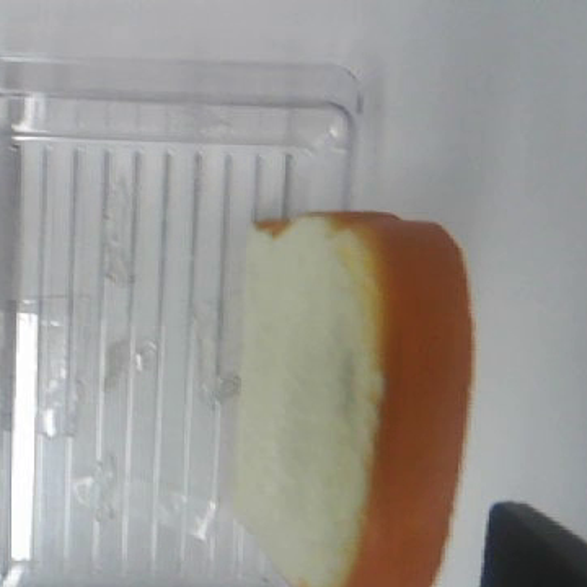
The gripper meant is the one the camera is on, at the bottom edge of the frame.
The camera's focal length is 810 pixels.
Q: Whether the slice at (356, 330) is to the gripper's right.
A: Yes
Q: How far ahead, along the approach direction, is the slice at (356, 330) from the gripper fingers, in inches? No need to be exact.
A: 3 inches
